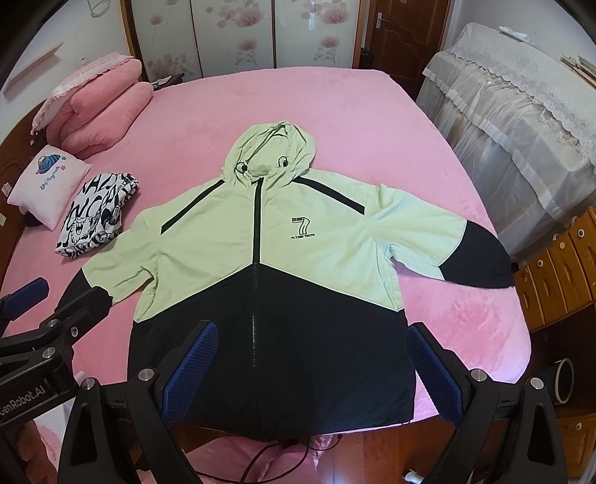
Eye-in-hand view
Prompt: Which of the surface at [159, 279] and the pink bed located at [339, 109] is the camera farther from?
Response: pink bed located at [339, 109]

